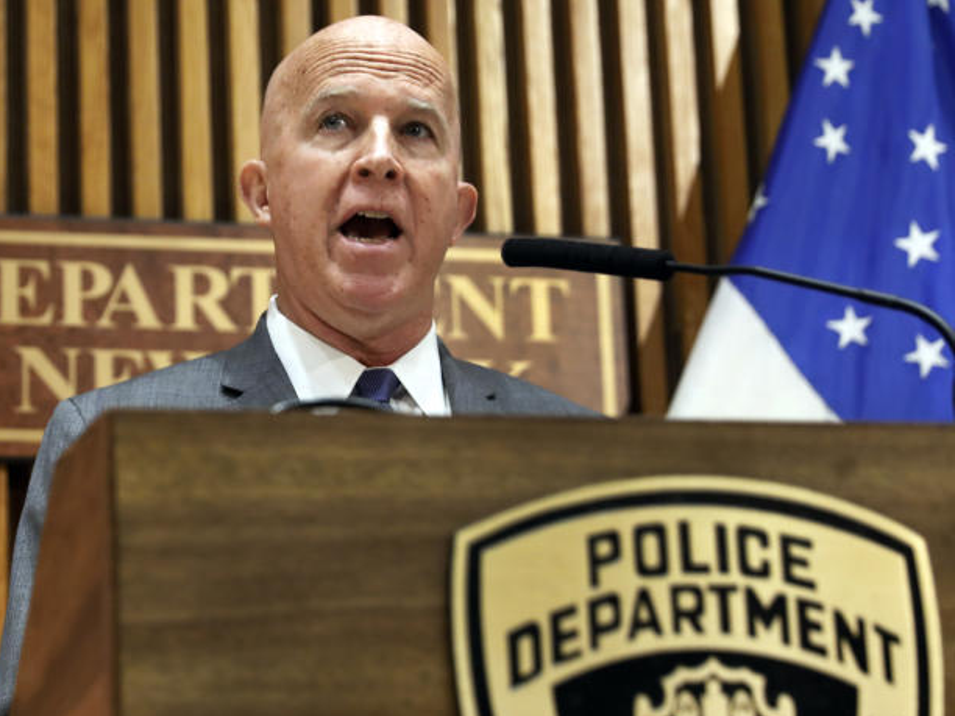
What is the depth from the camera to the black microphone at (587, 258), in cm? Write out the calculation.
Opposite edges: (501, 249), (674, 264)
True span parallel to the image plane ≈ 10.8 cm
Span in pixels = sqrt((674 - 501)^2 + (264 - 249)^2) = 174 px
Focal length ≈ 4160 px
Depth = focal length * true span / span in pixels = 4160 * 10.8 / 174 = 258.2 cm
